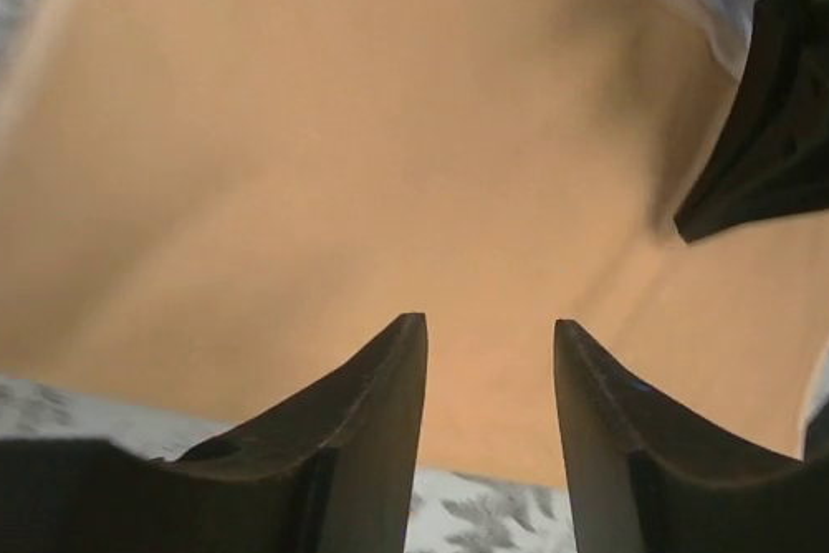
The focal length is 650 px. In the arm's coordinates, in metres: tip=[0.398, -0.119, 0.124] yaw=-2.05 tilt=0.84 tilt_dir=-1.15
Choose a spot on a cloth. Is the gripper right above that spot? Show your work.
Cloth: pixel (325, 93)
Spot straight below the gripper: (319, 240)
Gap right in the picture ≈ 0.005 m
Gap up in the picture ≈ 0.052 m
Picture right, in the arm's axes = (cos(yaw), sin(yaw)) = (cos(-2.05), sin(-2.05)) = (-0.461, -0.887)
Picture up, in the arm's axes = (-sin(yaw), cos(yaw)) = (0.887, -0.461)
Move = gap right × picture right + gap up × picture up = 0.005 × (-0.461, -0.887) + 0.052 × (0.887, -0.461) = (0.044, -0.028) m
Goal = tip + move = (0.398, -0.119) + (0.044, -0.028) = (0.442, -0.147) m
Distance to move = √(0.044² + (-0.028)²) = 0.052 m
Lined up (within 0.02 m)? 0.052 ≥ 0.02, so no
